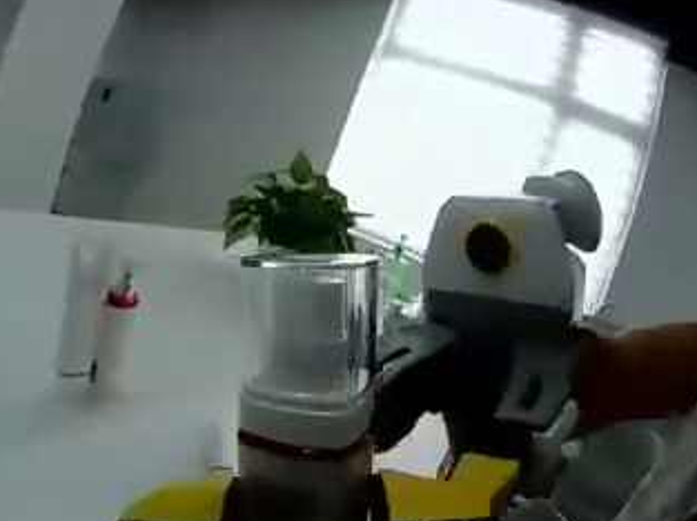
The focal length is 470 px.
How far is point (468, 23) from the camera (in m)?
2.474
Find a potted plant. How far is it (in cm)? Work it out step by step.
Pixel: (292, 210)
Opposite edges: (236, 196), (345, 206)
Apparent size = √((345 − 236)² + (206 − 196)²) = 109 px
Actual size ≈ 31.0 cm
Distance from the camera = focal length × actual size / apparent size = 470 × 31.0 / 109 = 133.7 cm
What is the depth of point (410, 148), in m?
2.617
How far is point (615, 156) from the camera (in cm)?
214.3
